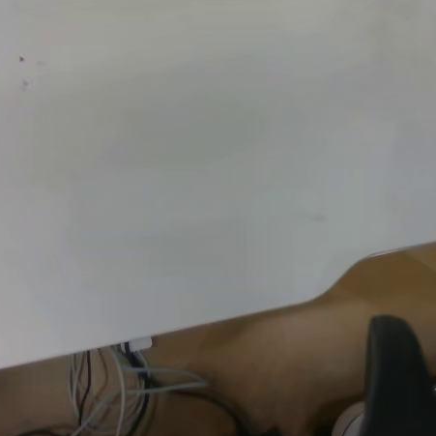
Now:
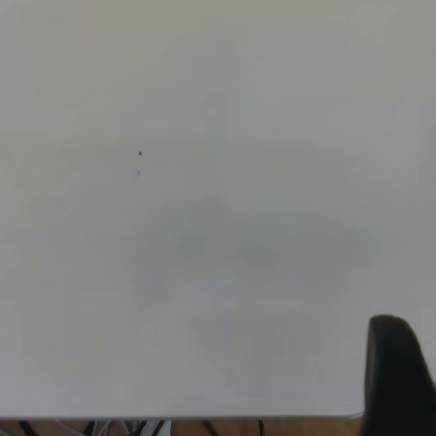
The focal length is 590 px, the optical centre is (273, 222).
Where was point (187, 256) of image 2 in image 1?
[103, 174]
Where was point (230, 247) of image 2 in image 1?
[149, 155]
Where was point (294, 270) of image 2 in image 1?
[223, 167]
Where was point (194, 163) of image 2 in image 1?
[86, 64]
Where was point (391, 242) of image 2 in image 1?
[319, 116]
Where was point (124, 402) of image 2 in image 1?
[75, 339]
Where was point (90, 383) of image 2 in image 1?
[35, 327]
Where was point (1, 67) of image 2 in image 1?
out of view
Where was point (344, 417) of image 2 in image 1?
[300, 306]
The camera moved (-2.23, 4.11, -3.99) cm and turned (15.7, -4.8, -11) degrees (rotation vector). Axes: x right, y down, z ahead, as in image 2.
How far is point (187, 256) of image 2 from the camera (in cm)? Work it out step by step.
Match in image 1: (103, 174)
Lens distortion: small
Without the rotation = (103, 174) rotated by (-15.7, 4.8, 11) degrees = (151, 309)
Disparity in y = 309 − 256 = 53 px
Pixels from centre = 309 − 222 = 87 px
Depth = (focal length × move down − pixels from centre × move ahead) / disparity = (590 × 4.11 − 87 × (-3.99)) / 53 = (2424.9 − (-347.13)) / 53 = 2772.03 / 53 = 52.3 cm
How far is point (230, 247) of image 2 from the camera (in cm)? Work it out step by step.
Match in image 1: (149, 155)
Lens distortion: small
Without the rotation = (149, 155) rotated by (-15.7, 4.8, 11) degrees = (199, 299)
Disparity in y = 299 − 247 = 52 px
Pixels from centre = 299 − 222 = 77 px
Depth = (focal length × move down − pixels from centre × move ahead) / disparity = (590 × 4.11 − 77 × (-3.99)) / 52 = (2424.9 − (-307.23)) / 52 = 2732.13 / 52 = 52.5 cm
